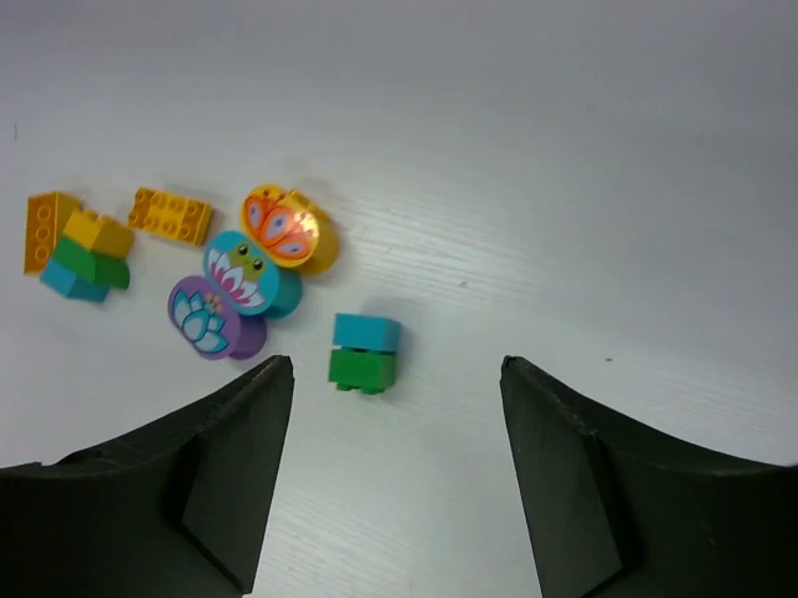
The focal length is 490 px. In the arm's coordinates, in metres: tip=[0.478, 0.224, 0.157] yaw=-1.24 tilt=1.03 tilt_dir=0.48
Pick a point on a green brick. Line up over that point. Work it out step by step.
Green brick: at (369, 373)
Going straight down, the gripper lands at: (464, 370)
Gap right in the image ≈ -0.049 m
Gap up in the image ≈ -0.002 m
Image right, in the arm's axes = (cos(yaw), sin(yaw)) = (cos(-1.24), sin(-1.24)) = (0.325, -0.946)
Image up, in the arm's axes = (-sin(yaw), cos(yaw)) = (0.946, 0.325)
Move = gap right · image right + gap up · image up = -0.049 · (0.325, -0.946) + (-0.002) · (0.946, 0.325) = (-0.018, 0.046) m
New position = tip + move = (0.478, 0.224) + (-0.018, 0.046) = (0.460, 0.270) m
Distance to move = √((-0.018)² + 0.046²) = 0.049 m
Lined up already (within 0.02 m)? 0.049 ≥ 0.02, so no
